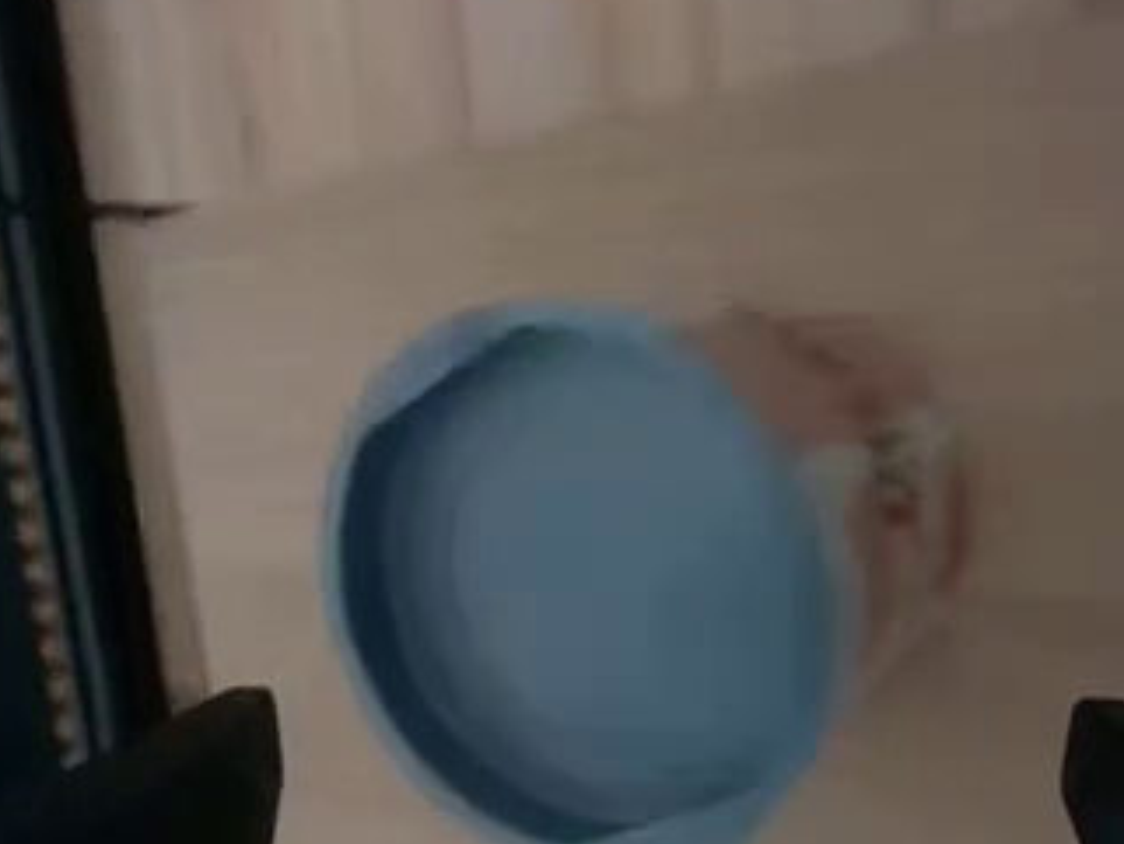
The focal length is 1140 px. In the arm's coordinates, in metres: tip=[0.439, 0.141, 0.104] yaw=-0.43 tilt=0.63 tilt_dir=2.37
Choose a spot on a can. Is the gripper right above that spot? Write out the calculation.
Can: pixel (593, 586)
Spot straight below the gripper: (740, 737)
Gap right in the picture ≈ -0.017 m
Gap up in the picture ≈ 0.014 m
Picture right, in the arm's axes = (cos(yaw), sin(yaw)) = (cos(-0.43), sin(-0.43)) = (0.909, -0.417)
Picture up, in the arm's axes = (-sin(yaw), cos(yaw)) = (0.417, 0.909)
Move = gap right × picture right + gap up × picture up = -0.017 × (0.909, -0.417) + 0.014 × (0.417, 0.909) = (-0.010, 0.020) m
Target = tip + move = (0.439, 0.141) + (-0.010, 0.020) = (0.429, 0.161) m
Distance to move = √((-0.010)² + 0.020²) = 0.022 m
Lined up (within 0.02 m)? 0.022 ≥ 0.02, so no
